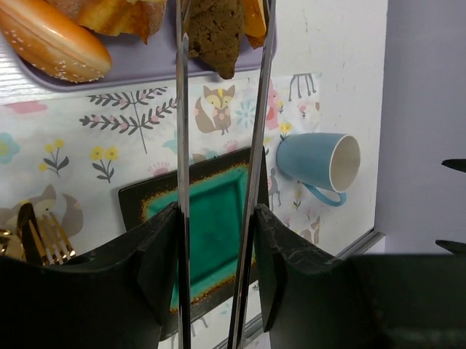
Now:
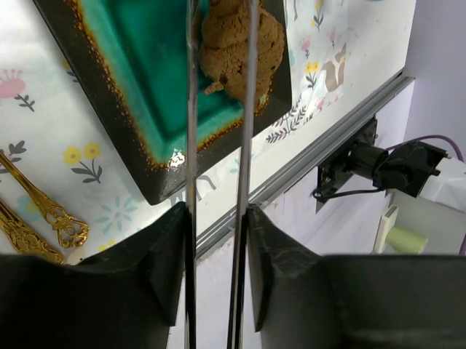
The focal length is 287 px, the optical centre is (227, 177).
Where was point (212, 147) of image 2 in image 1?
[210, 297]
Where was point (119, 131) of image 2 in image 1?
hidden
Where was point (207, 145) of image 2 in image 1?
[206, 295]
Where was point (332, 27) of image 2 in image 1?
[307, 207]
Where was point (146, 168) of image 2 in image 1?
hidden
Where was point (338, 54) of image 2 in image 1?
[313, 224]
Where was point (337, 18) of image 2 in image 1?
[311, 201]
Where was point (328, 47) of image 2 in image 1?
[304, 220]
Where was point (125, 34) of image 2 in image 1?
hidden
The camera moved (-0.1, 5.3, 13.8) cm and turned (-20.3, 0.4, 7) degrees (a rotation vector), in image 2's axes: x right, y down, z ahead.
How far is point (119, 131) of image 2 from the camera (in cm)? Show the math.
Same point in image 1: hidden, so can't triangulate
Estimated depth: about 22.2 cm
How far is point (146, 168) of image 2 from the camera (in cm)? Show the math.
Same point in image 1: hidden, so can't triangulate
Estimated depth: about 25.1 cm
